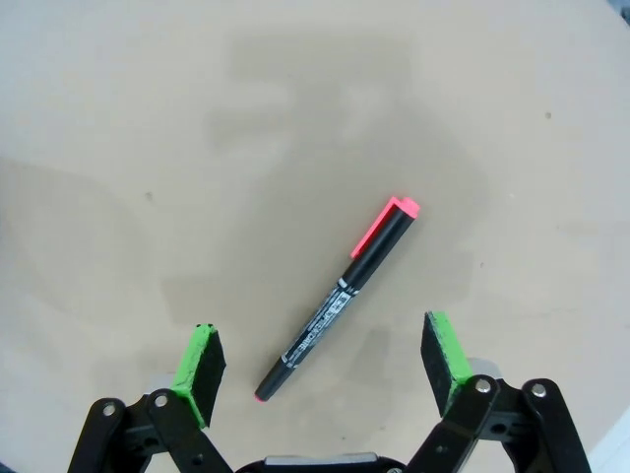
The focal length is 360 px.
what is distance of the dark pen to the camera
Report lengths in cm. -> It's 16.2 centimetres away.
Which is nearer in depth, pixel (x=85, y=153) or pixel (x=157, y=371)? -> pixel (x=85, y=153)
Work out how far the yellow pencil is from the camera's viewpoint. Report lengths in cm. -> This photo doesn't show any yellow pencil.
